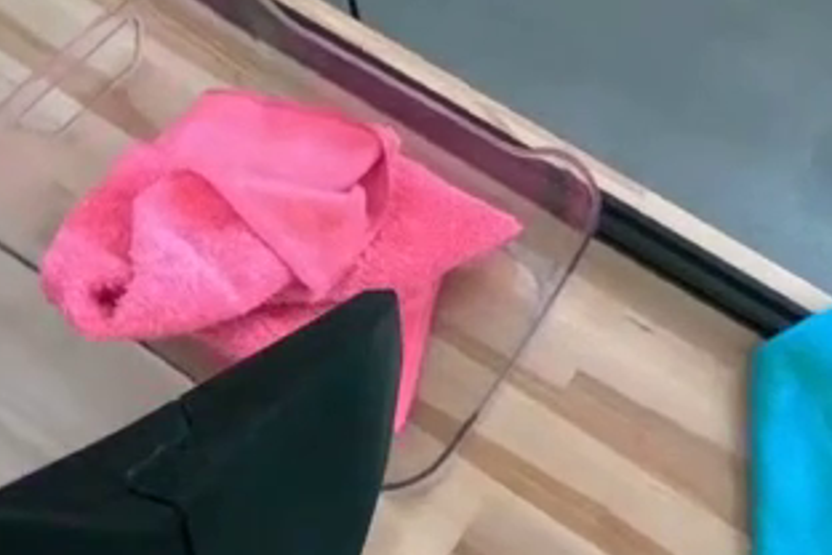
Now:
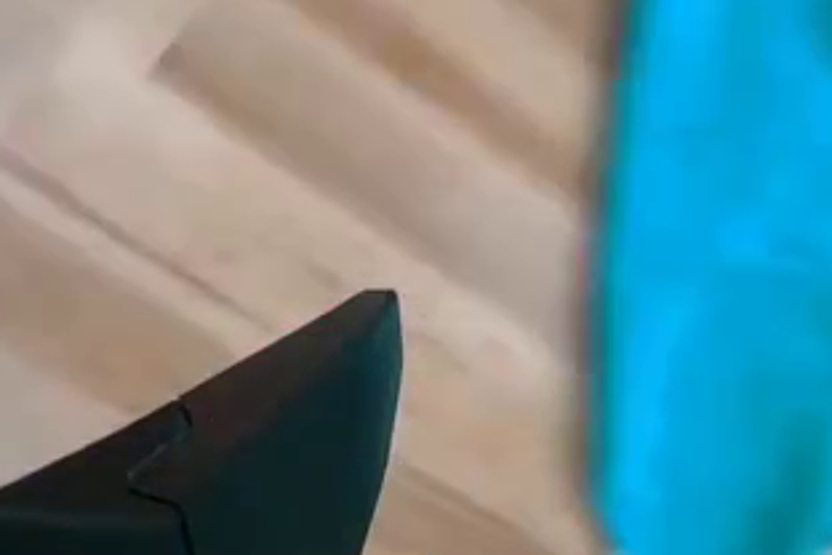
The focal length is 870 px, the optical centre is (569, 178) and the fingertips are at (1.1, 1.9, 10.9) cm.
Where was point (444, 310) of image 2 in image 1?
out of view
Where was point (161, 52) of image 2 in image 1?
[454, 545]
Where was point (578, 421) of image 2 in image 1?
out of view
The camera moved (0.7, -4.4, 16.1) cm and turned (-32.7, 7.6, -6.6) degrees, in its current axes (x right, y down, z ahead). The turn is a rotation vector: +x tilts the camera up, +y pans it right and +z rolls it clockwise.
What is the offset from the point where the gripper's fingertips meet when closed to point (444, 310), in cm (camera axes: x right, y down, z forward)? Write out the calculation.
Match in image 1: out of view, so can't triangulate
Depth by eye ≈ 29.3 cm
Right of the camera = (x - centre x) · depth / focal length = (444 - 569) · 29.3 / 870 = -4.2 cm
Down from the camera = (y - centre y) · depth / focal length = (310 - 178) · 29.3 / 870 = 4.4 cm
From the fingertips = (right, down, depth) - fingertips = (-4.2, 4.4, 29.3) - (1.1, 1.9, 10.9) = (-5.3, 2.5, 18.4) cm
Between the fingers? no
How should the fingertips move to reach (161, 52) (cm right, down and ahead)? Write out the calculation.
Match in image 1: (454, 545)
Lens distortion: small
Without the rotation = (454, 545) rotated by (32.7, -7.6, 6.6) degrees = (330, 9)
Disparity in x = 330 - 161 = 169 px
Pixels from centre = 330 - 569 = -239 px
Depth = (focal length · move right - pixels from centre · move ahead) / disparity = (870 · 0.7 - (-239) · 16.1) / 169 = (609 - (-3847.9)) / 169 = 4456.9 / 169 = 26.4 cm
Right of the camera = (x - centre x) · depth / focal length = (161 - 569) · 26.4 / 870 = -12.4 cm
Down from the camera = (y - centre y) · depth / focal length = (52 - 178) · 26.4 / 870 = -3.8 cm
From the fingertips = (right, down, depth) - fingertips = (-12.4, -3.8, 26.4) - (1.1, 1.9, 10.9) = (-13.5, -5.7, 15.5) cm
Between the fingers? no
